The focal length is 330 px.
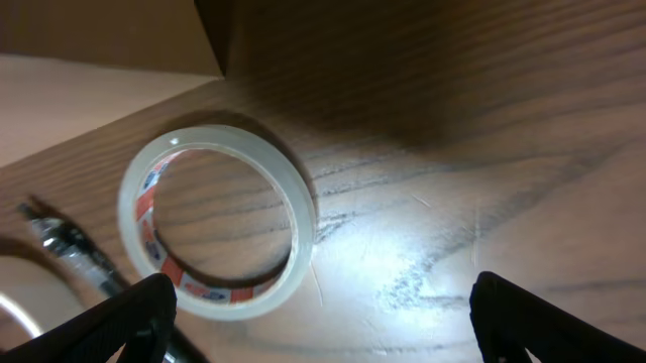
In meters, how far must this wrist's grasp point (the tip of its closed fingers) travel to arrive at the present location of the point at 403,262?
0.07

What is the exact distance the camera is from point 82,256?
17.5 cm

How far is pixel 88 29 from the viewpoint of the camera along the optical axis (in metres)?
0.08

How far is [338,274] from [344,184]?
46mm

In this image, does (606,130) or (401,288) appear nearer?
(606,130)

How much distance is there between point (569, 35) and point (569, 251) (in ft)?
0.29

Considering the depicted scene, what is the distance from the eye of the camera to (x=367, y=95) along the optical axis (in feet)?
0.45

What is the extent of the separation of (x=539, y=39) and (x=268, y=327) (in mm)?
179

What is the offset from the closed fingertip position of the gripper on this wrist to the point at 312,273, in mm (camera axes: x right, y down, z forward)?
(-4, 11, 67)

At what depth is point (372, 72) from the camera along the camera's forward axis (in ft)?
0.44

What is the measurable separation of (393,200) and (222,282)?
9.8 cm

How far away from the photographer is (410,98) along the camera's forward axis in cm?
13.4

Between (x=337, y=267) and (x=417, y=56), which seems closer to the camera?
(x=417, y=56)

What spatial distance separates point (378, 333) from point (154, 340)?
114mm

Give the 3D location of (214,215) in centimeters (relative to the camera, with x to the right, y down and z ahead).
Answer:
(-5.2, 1.7, 16.1)

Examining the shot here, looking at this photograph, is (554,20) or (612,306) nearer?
(554,20)

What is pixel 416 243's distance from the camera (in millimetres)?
150

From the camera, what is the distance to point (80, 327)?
0.06m

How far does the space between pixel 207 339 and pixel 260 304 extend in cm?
4.7

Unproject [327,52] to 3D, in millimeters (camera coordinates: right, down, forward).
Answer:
(3, -52, 134)

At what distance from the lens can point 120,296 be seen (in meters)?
0.07

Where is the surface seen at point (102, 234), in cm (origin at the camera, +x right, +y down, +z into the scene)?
(-11.6, 2.9, 17.3)

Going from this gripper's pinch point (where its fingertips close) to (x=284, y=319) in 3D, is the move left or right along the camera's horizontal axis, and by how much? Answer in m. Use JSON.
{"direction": "left", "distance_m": 0.019}

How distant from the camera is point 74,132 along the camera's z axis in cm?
14.9

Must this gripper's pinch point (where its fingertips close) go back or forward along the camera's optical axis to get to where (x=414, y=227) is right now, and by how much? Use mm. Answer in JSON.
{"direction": "forward", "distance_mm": 53}
